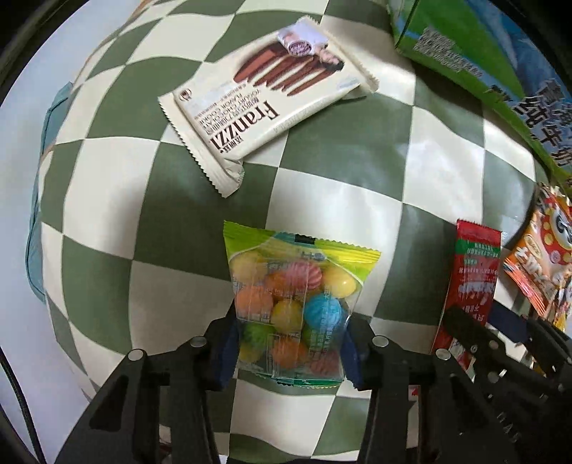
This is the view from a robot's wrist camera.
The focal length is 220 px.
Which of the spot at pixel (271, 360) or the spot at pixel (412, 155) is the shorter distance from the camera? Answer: The spot at pixel (271, 360)
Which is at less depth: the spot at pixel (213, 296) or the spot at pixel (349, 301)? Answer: The spot at pixel (349, 301)
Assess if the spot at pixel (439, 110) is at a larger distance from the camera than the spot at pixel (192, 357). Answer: Yes
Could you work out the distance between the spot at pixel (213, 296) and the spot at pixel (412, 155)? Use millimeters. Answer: About 170 millimetres
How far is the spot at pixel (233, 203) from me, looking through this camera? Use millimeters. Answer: About 131 millimetres
